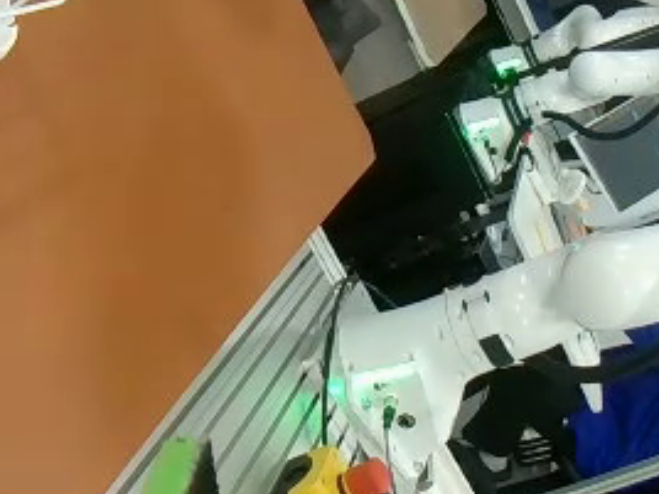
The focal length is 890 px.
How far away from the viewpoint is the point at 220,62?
2.908 ft

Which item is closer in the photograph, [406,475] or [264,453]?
[264,453]

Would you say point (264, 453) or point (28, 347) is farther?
point (264, 453)

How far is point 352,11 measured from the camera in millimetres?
2829

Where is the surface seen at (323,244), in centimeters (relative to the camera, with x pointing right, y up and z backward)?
(-0.9, 0.3, -116.9)

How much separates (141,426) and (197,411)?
20.8 cm

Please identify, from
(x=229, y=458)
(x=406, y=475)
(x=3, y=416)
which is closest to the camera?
(x=3, y=416)

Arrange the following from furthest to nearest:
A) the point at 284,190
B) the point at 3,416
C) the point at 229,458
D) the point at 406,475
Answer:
the point at 406,475 → the point at 284,190 → the point at 229,458 → the point at 3,416

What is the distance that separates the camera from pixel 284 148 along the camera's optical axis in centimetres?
94.8

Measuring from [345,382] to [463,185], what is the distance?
1.28 metres

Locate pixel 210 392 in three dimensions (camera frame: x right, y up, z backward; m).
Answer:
(-0.113, -0.135, -0.822)

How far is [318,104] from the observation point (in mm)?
1083

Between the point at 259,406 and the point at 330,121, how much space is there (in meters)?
0.39

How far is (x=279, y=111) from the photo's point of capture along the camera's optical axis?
0.98 meters

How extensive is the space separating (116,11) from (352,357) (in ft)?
1.67

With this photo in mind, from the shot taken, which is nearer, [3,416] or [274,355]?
[3,416]

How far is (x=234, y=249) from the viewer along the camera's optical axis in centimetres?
77.8

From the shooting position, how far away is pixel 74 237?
0.59 metres

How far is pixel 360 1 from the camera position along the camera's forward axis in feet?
9.24

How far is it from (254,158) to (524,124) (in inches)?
55.92

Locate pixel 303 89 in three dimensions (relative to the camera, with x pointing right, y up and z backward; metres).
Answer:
(-0.033, 0.188, -1.059)

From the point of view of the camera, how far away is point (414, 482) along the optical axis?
3.620ft

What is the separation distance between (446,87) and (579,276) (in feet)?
4.74
